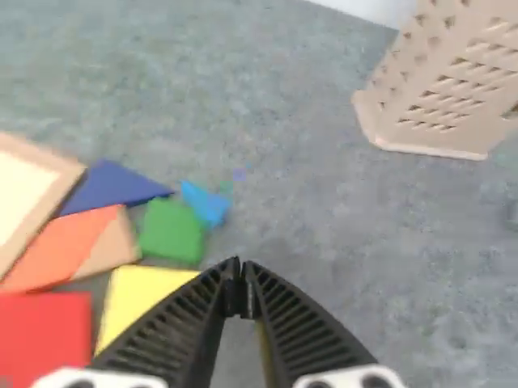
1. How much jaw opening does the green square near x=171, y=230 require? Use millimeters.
Roughly 36 mm.
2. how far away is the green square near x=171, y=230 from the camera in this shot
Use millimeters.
Roughly 215 mm.
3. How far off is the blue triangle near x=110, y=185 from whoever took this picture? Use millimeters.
Roughly 220 mm.
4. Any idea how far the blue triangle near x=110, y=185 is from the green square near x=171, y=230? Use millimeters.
Roughly 47 mm.
